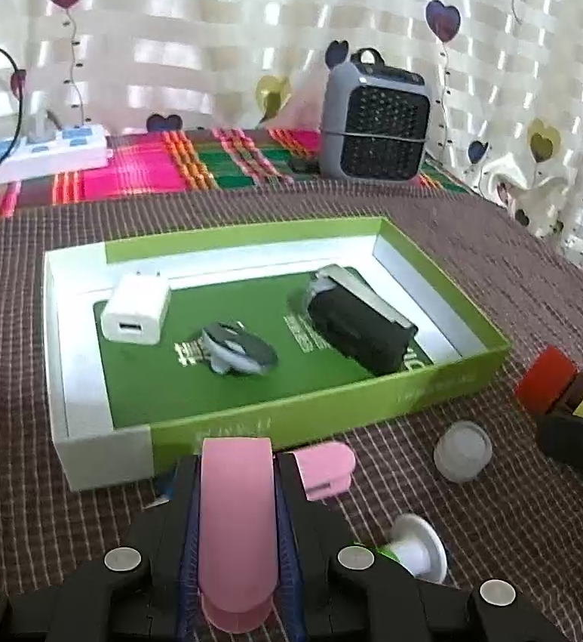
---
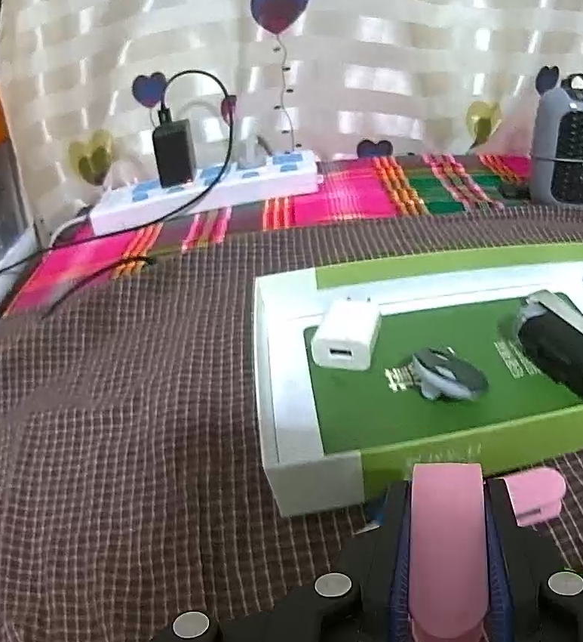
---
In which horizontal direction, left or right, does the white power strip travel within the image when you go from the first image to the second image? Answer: right
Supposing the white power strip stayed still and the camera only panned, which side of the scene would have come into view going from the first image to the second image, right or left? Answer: left
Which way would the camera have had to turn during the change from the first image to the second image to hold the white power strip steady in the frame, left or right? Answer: right
